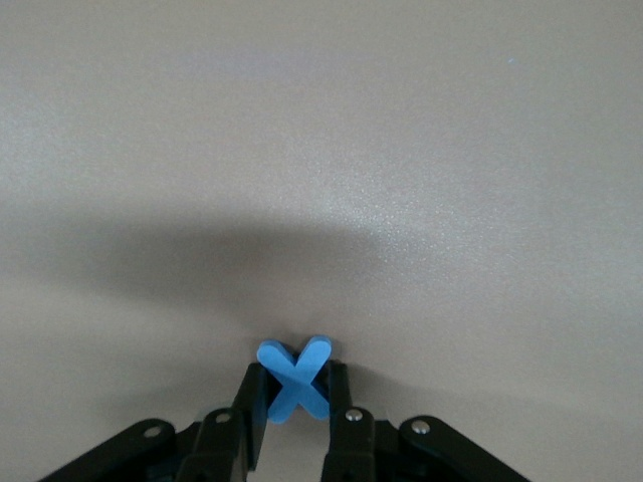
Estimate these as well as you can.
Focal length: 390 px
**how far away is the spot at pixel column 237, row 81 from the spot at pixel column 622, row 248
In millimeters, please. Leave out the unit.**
167

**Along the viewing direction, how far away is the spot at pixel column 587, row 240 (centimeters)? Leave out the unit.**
15.6

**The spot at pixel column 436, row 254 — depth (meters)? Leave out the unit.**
0.154

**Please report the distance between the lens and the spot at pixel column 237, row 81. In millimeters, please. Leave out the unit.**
148

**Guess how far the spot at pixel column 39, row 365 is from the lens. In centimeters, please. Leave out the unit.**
14.9

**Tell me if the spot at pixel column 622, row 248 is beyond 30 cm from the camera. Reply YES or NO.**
NO

